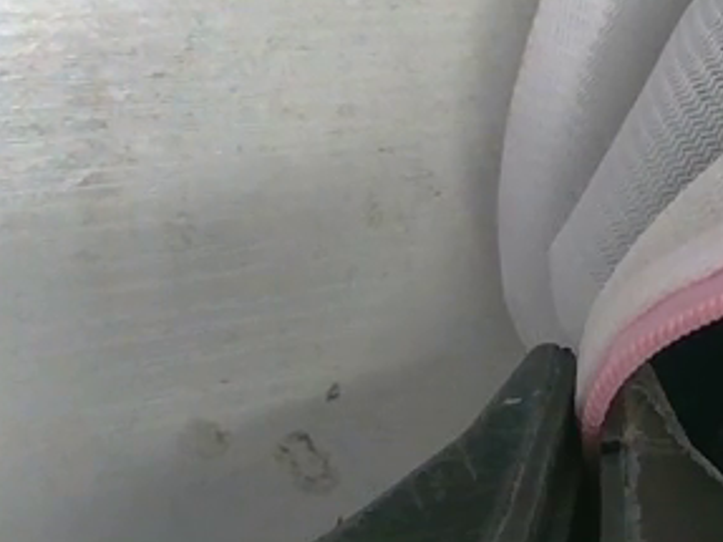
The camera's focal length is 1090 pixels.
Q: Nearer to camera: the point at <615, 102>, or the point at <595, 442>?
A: the point at <595, 442>
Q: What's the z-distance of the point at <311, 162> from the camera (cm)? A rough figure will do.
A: roughly 18 cm
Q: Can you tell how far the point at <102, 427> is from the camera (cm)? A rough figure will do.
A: roughly 17 cm
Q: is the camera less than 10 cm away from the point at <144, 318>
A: no
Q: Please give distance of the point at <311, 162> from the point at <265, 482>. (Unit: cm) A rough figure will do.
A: roughly 5 cm
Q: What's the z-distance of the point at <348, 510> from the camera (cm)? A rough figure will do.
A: roughly 19 cm
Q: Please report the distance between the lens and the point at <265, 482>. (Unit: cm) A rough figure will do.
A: roughly 18 cm
